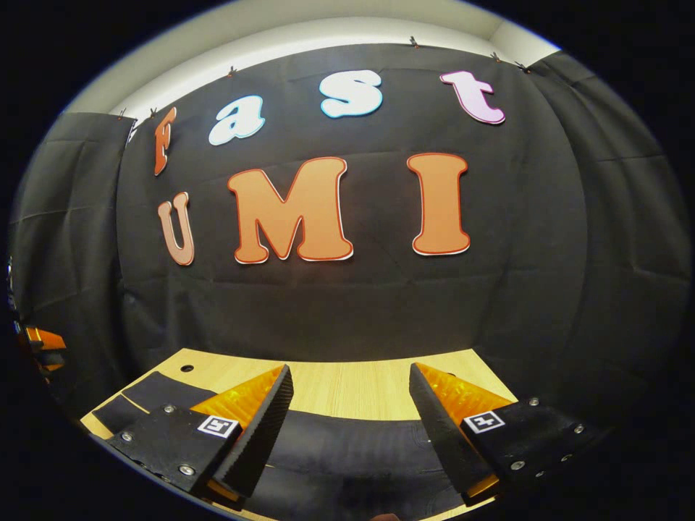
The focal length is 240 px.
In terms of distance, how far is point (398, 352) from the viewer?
686 mm

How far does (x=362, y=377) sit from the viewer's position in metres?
0.607

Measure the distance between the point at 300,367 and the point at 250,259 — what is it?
16.81 inches

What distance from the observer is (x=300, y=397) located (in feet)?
1.676

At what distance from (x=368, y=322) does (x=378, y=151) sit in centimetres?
54.4

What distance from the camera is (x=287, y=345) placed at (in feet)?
2.287

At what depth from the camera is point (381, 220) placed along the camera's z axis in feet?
1.918

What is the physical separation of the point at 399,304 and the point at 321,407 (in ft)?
1.264

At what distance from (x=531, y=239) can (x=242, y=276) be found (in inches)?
35.45

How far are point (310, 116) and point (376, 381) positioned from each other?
0.901 metres

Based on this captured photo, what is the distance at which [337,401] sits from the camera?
1.615ft

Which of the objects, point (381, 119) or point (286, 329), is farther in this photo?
point (286, 329)

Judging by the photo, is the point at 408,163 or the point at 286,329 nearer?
the point at 408,163

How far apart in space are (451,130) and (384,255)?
0.457 m

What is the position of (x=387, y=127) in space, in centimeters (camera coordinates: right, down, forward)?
(11.1, -41.4, 53.3)

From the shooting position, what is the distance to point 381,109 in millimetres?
524

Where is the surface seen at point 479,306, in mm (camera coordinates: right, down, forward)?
(418, 162, 635)

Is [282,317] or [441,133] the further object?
[282,317]

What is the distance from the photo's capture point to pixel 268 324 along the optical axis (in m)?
0.688

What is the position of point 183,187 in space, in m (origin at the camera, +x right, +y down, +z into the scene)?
(-0.613, -0.316, 0.672)

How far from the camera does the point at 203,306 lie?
0.746 m
